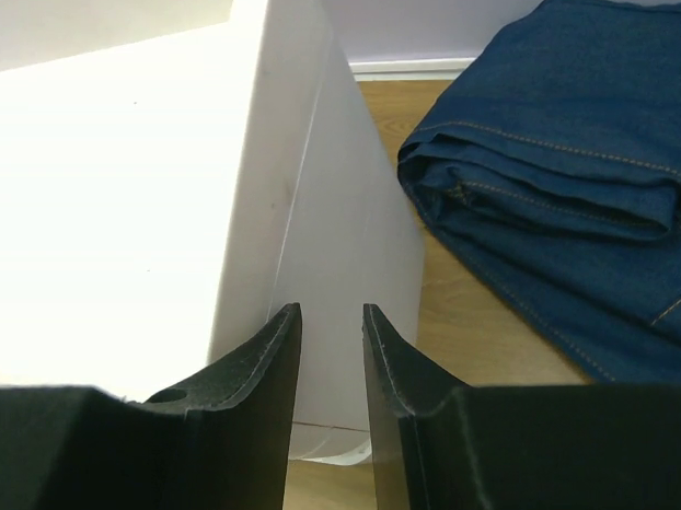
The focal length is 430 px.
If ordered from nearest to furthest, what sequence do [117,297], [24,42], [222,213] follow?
[222,213]
[117,297]
[24,42]

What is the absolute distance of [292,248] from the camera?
154 mm

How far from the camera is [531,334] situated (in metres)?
0.322

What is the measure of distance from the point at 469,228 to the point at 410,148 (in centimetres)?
8.4

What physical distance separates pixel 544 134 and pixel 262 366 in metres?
0.302

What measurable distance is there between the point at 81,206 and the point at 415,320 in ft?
0.795

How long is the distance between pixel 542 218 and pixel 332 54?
210mm

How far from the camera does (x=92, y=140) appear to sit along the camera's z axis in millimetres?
241

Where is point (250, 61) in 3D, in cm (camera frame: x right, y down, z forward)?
(-2.8, -6.0, 13.4)

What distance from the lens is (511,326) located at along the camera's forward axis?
329 millimetres

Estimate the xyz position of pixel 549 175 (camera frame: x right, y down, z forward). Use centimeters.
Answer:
(15.2, -5.8, 30.9)

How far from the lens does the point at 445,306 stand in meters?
0.354

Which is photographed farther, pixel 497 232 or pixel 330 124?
pixel 497 232

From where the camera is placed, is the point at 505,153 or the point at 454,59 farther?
the point at 454,59

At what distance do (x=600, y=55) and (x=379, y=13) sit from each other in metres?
0.219

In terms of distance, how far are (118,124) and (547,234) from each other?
0.982 feet

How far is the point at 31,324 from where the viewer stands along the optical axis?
237mm

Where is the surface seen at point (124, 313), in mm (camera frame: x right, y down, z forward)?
(-110, 30, 219)

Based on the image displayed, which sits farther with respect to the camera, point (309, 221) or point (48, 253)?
point (48, 253)

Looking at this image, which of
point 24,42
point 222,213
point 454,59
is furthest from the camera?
point 454,59

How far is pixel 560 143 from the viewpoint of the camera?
12.14 inches

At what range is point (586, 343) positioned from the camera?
296 mm

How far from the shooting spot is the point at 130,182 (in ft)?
0.750
